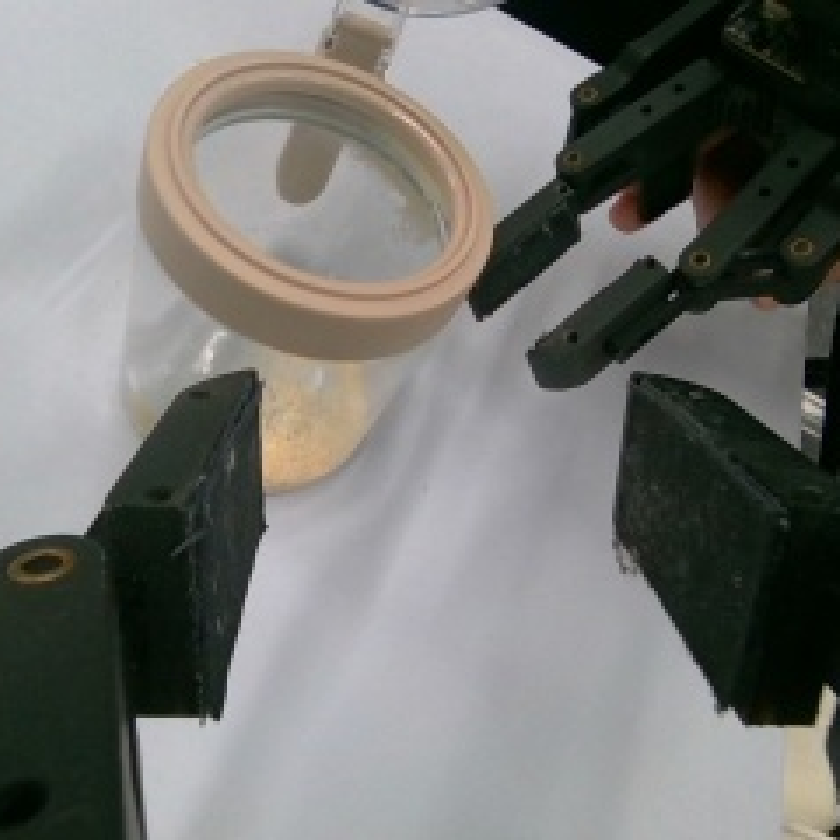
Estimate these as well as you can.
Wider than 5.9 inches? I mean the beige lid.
no
